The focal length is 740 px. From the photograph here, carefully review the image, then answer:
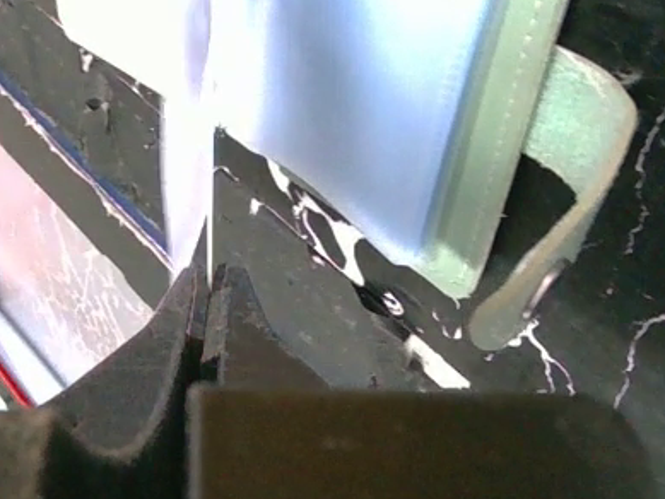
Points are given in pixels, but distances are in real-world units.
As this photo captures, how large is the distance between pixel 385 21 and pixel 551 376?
0.083 m

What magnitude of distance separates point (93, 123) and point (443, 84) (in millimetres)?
185

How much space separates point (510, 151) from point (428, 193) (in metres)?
0.022

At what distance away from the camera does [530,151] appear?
0.134 metres

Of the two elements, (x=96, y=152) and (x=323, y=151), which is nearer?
(x=323, y=151)

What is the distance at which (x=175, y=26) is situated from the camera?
188mm

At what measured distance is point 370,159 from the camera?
15.9 cm

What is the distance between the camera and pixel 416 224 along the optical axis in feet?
0.522

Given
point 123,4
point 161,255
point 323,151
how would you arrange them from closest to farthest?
point 323,151 → point 123,4 → point 161,255

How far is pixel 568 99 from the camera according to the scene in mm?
123

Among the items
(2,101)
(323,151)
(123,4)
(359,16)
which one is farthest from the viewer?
(2,101)

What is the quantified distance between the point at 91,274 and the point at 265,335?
11.74 inches

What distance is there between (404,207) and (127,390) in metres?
0.090

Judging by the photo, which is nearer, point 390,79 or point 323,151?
point 390,79

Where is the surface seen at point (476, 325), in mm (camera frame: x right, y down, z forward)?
(30, 16, 165)

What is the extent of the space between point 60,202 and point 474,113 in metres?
0.271

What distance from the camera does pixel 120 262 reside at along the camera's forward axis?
33.0cm

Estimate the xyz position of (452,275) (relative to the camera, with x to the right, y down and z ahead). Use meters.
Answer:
(0.025, 0.005, 0.163)

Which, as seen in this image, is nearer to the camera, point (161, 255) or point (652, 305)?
point (652, 305)

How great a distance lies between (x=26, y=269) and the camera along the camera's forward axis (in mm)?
495

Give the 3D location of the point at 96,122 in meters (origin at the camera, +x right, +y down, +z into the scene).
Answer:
(-0.091, -0.049, 0.275)

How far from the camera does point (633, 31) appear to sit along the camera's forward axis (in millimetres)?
111

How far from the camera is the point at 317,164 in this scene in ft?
0.570
